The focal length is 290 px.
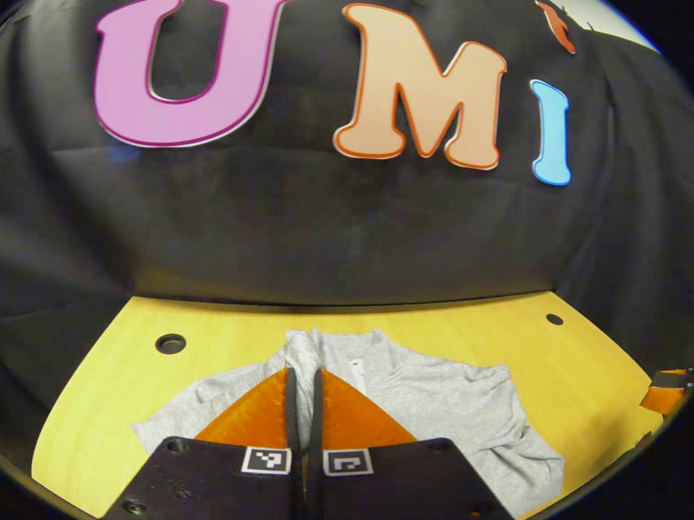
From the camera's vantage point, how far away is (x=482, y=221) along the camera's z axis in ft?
1.724

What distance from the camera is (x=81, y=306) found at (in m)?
0.379

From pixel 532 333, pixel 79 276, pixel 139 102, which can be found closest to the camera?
pixel 139 102

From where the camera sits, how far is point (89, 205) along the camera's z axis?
30.9 centimetres

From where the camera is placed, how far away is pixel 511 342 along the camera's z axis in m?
0.506

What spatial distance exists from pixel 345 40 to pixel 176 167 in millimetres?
330

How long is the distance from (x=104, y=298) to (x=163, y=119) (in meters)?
0.405

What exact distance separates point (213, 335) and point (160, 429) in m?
0.221

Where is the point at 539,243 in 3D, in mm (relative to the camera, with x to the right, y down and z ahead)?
(470, -40, 581)

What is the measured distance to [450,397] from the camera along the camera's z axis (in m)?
0.342

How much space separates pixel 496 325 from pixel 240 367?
0.520m

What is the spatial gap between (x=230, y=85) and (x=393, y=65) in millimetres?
244

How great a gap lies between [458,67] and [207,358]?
68.4cm

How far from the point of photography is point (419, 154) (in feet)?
1.399

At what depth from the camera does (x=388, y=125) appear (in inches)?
15.20

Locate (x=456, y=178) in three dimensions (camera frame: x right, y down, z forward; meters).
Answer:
(0.202, -0.162, 0.472)

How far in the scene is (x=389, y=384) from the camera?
35.8 centimetres

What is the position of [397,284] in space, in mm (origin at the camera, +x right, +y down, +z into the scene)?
(101, 57, 563)

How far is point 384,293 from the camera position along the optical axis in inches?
22.25

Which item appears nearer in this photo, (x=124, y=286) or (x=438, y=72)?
(x=438, y=72)

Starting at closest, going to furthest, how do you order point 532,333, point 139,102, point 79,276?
point 139,102 → point 79,276 → point 532,333

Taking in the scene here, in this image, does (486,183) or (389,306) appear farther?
(389,306)

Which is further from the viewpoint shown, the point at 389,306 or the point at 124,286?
the point at 389,306
